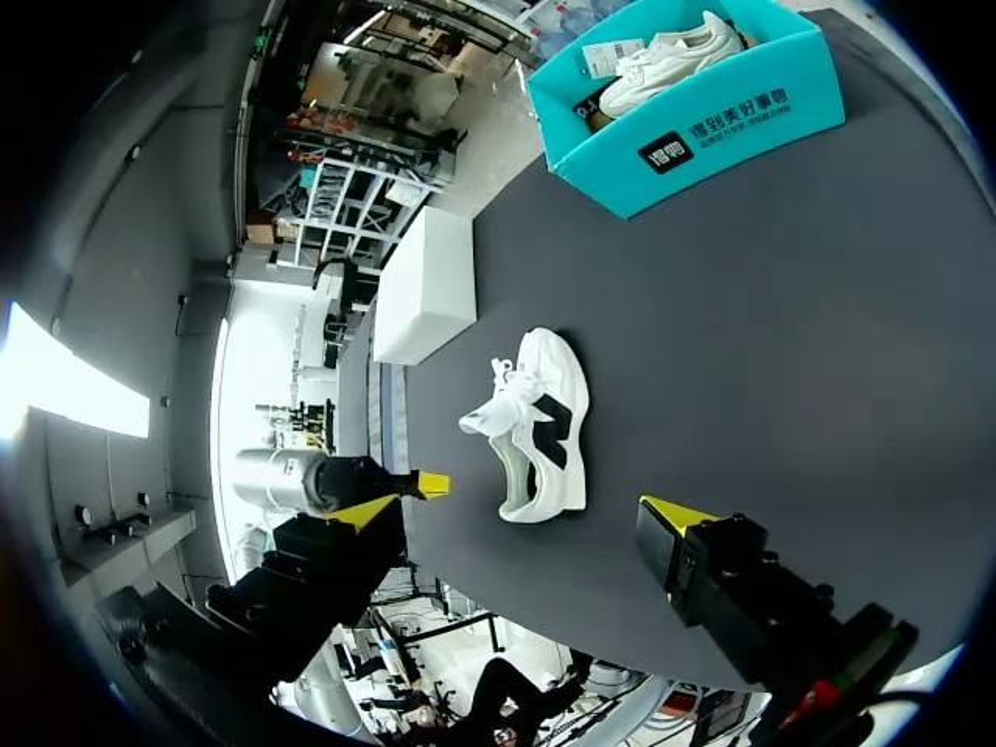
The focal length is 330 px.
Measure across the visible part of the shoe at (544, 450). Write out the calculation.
True size ≈ 23.9 cm
Opposite edges: (505, 362), (570, 510)
Size in the image = √((570 − 505)² + (510 − 362)²) = 162 px
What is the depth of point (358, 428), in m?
1.713
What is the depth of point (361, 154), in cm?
238.4
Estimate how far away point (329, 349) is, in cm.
350.6
